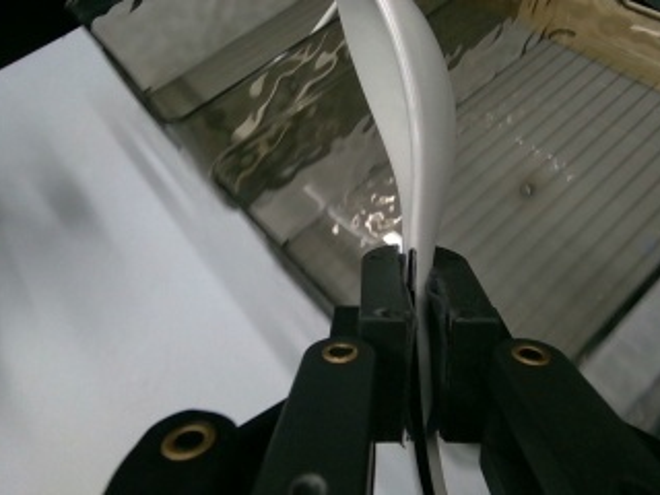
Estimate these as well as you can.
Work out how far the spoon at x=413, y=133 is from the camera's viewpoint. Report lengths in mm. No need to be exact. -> 95 millimetres
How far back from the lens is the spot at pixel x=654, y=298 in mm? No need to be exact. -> 194 millimetres
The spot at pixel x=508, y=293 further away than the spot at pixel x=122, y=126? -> no
